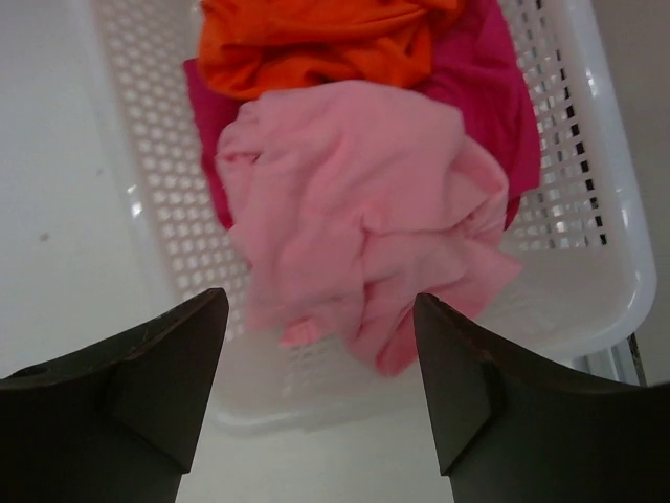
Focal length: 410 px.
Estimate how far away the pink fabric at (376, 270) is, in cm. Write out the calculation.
Actual span ≈ 16.1 cm
Edges: (347, 81), (392, 374)
Span in the image = sqrt((392 - 347)^2 + (374 - 81)^2) = 296 px
Depth = focal length * actual span / span in the image = 410 * 16.1 / 296 = 22.3 cm
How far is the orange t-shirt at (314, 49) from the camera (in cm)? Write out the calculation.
Actual span ≈ 14.8 cm
Edges: (199, 49), (431, 49)
Span in the image = 431 - 199 = 232 px
Depth = focal length * actual span / span in the image = 410 * 14.8 / 232 = 26.2 cm
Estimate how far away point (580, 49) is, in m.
0.227
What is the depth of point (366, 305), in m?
0.224
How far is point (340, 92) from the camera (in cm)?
21.4
